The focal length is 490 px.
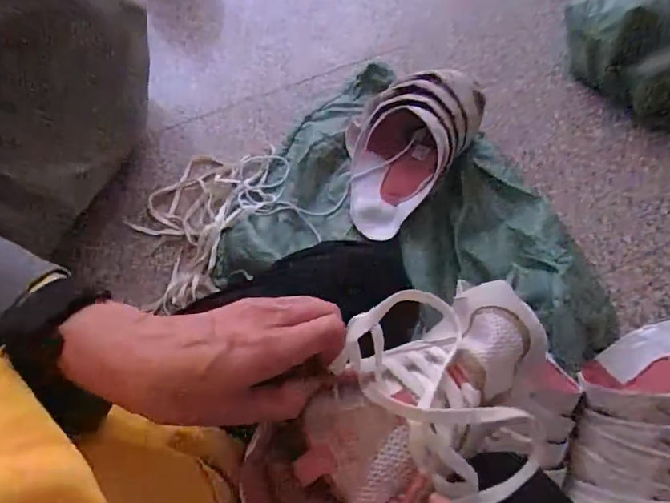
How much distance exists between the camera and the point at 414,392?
0.296 metres

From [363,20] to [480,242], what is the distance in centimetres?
73.2

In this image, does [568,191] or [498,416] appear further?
[568,191]

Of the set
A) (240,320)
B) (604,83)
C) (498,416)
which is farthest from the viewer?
(604,83)

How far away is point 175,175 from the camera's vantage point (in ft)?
2.665

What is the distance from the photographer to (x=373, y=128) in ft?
2.493

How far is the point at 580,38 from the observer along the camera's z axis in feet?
2.559

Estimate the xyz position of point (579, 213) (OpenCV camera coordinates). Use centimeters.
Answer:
(37.6, -5.9, 74.9)

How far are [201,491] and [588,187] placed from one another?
0.724 metres

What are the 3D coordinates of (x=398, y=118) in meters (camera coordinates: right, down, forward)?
(0.096, -0.201, 0.734)

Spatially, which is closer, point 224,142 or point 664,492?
point 664,492

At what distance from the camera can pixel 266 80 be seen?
0.876m

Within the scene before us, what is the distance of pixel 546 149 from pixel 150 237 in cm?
65.6

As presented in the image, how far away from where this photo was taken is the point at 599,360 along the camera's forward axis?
2.094 ft

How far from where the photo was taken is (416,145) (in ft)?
2.460

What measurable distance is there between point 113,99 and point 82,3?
0.148 metres

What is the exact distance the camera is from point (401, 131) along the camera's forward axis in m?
0.746

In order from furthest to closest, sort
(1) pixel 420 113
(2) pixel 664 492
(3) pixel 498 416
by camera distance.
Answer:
(1) pixel 420 113
(2) pixel 664 492
(3) pixel 498 416

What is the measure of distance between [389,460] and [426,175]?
20.71 inches

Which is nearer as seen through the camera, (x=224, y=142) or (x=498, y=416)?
(x=498, y=416)

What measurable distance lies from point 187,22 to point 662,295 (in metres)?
1.012

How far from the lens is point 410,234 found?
0.734 meters

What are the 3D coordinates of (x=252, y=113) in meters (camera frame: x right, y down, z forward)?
(-0.142, -0.240, 0.844)
